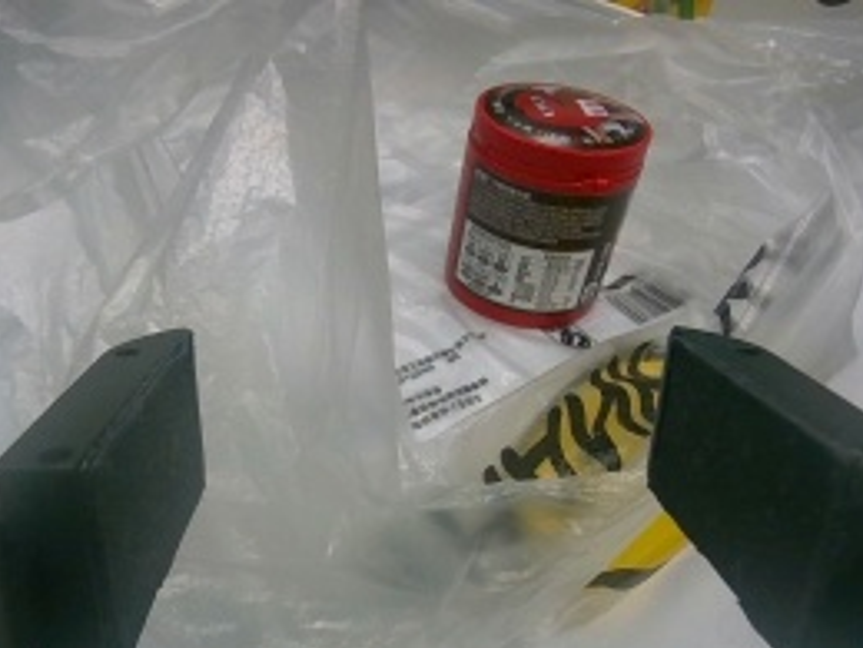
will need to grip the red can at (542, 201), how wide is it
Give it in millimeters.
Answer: 59 mm
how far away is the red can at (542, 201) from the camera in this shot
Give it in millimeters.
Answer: 247 mm
